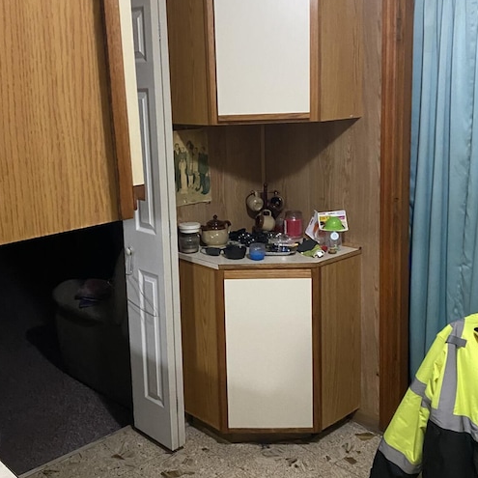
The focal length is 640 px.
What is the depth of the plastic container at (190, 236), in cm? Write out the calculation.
Endpoints: (189, 222), (189, 254)
Real size ~ 15.6 cm
Size in pixels = 254 - 222 = 32 px
Distance = focal length * real size / size in pixels = 640 * 15.6 / 32 = 312.0 cm
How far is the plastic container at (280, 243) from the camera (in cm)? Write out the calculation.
Endpoints: (266, 244), (298, 244)
Real size ~ 15.2 cm
Size in pixels = 298 - 266 = 32 px
Distance = focal length * real size / size in pixels = 640 * 15.2 / 32 = 304.0 cm
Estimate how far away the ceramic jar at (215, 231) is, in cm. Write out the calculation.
Endpoints: (215, 214), (215, 247)
Real size ~ 16.4 cm
Size in pixels = 247 - 214 = 33 px
Distance = focal length * real size / size in pixels = 640 * 16.4 / 33 = 318.1 cm
